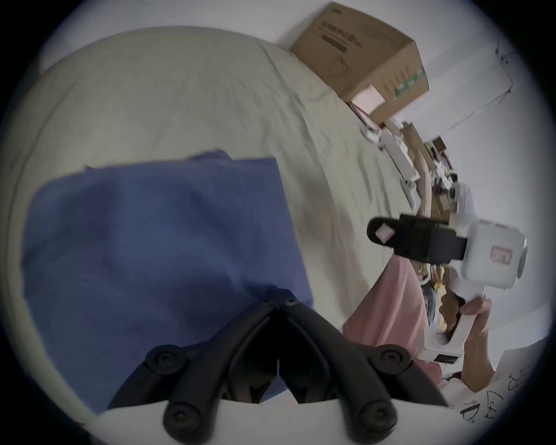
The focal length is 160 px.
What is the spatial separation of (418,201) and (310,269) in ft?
2.28

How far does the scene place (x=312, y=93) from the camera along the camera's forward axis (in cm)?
38.0

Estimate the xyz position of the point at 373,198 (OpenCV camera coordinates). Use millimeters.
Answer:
(203, -52, 309)

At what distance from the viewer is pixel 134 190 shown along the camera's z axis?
0.11 meters

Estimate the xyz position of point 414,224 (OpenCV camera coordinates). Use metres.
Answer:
(0.168, 0.002, 0.158)

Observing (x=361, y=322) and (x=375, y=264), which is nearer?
(x=361, y=322)

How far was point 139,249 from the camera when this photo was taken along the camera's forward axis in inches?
3.83

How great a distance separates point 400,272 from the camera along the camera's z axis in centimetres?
26.4

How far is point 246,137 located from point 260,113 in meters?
0.07

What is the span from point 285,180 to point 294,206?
34 mm

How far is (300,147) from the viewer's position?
0.24 meters

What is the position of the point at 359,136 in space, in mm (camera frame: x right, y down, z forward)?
(251, -266, 423)

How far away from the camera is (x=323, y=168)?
24.8cm

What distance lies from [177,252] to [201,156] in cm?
10.0

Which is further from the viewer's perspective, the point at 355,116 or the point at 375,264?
the point at 355,116

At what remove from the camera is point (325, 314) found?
0.545ft

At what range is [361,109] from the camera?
643 mm

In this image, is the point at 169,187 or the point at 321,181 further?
the point at 321,181

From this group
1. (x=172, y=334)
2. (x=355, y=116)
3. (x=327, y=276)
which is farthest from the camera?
(x=355, y=116)

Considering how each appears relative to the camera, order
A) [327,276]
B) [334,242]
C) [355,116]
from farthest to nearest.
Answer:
[355,116] > [334,242] > [327,276]

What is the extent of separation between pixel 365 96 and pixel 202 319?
951mm

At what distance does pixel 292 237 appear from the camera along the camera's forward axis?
0.17 meters

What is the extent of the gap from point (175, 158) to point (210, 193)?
58mm
